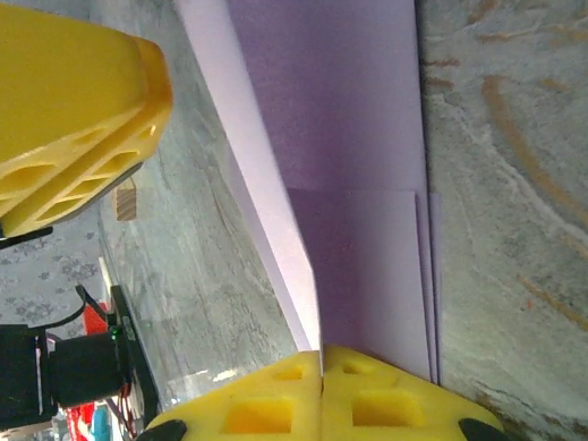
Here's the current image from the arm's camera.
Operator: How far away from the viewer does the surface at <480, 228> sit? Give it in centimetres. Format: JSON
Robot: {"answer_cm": 7}
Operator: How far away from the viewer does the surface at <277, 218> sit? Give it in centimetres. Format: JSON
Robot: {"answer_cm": 12}
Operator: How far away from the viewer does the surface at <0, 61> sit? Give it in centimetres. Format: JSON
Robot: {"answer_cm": 8}
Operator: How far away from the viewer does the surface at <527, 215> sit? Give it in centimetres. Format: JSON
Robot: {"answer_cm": 6}
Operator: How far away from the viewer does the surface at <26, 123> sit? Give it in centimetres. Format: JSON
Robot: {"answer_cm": 8}
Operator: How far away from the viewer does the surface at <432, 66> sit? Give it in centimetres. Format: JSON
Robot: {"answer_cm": 7}
